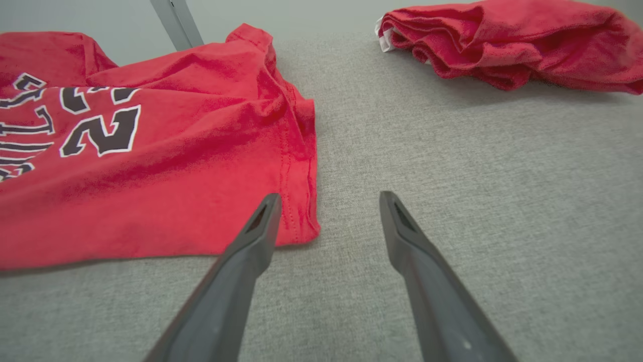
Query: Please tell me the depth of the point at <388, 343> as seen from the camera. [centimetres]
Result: 10.3 centimetres
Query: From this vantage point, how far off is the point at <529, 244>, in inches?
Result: 4.7 inches
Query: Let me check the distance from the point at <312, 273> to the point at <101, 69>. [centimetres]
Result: 32.0 centimetres
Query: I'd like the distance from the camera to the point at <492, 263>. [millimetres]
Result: 116 millimetres
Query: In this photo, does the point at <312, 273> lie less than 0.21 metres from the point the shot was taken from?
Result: Yes
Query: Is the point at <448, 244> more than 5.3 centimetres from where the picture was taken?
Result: Yes
